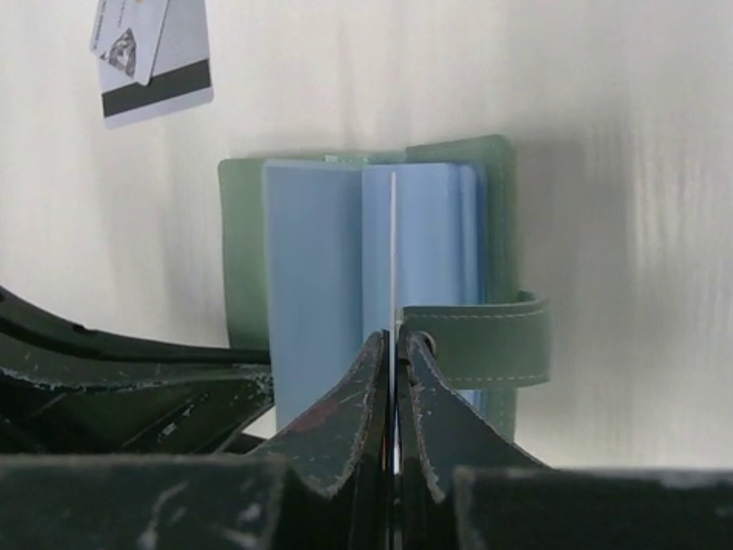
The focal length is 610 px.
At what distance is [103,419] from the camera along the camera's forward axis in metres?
0.223

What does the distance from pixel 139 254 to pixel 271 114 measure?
118 mm

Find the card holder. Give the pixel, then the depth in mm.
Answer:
(242, 242), 274 mm

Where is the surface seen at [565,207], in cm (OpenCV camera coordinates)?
(6.3, -2.1, 18.5)

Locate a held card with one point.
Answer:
(393,242)

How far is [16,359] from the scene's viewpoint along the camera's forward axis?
20.1 cm

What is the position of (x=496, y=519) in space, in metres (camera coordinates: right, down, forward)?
(0.007, 0.013, 0.032)

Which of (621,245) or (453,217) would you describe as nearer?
(453,217)

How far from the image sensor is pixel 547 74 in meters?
0.184

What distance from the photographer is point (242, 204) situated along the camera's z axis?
27.1cm

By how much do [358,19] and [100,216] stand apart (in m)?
0.194

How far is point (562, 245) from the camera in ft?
0.616

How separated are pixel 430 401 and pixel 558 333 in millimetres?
107

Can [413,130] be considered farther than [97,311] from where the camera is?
No

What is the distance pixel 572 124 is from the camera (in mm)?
181

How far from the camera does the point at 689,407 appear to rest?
0.171m

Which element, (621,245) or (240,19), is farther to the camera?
(240,19)

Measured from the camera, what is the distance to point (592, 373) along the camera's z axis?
187mm

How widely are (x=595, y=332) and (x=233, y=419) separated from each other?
14.6cm
